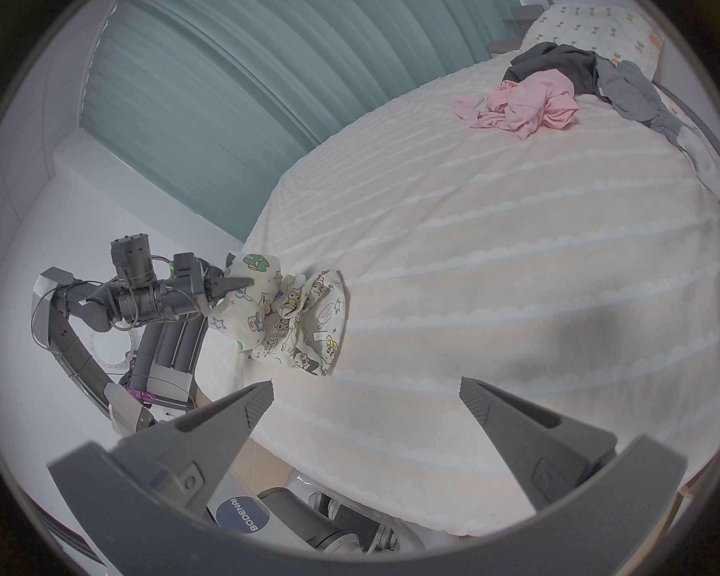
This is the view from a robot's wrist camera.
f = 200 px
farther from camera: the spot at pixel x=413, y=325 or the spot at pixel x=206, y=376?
The spot at pixel x=206, y=376.
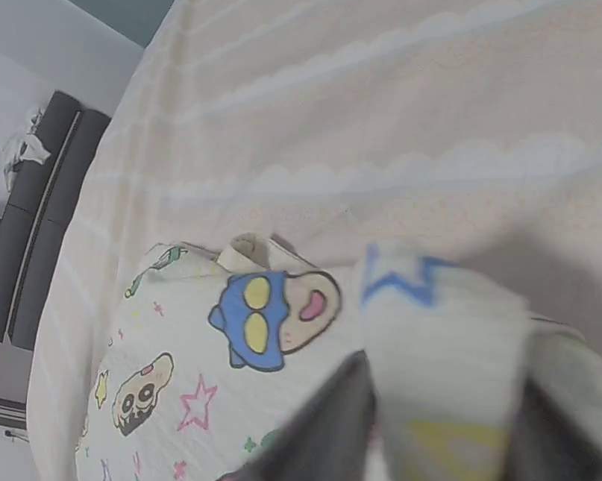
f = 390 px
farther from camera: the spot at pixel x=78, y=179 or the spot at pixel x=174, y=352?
The spot at pixel x=78, y=179.
